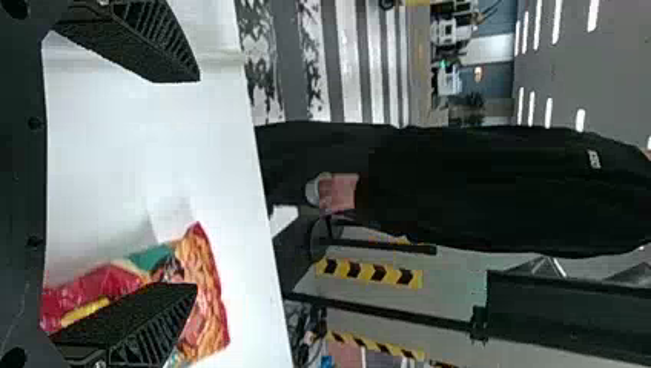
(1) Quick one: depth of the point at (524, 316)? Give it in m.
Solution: Close to 1.373 metres.
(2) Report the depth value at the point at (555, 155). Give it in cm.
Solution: Roughly 72.1 centimetres.
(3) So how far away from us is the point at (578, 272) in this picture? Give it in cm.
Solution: Looks like 225.9 centimetres.
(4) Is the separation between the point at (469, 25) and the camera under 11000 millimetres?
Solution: Yes
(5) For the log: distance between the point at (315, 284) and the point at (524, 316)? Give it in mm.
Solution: About 1550 millimetres apart.
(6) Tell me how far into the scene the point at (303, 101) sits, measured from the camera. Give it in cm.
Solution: About 232.1 centimetres from the camera.
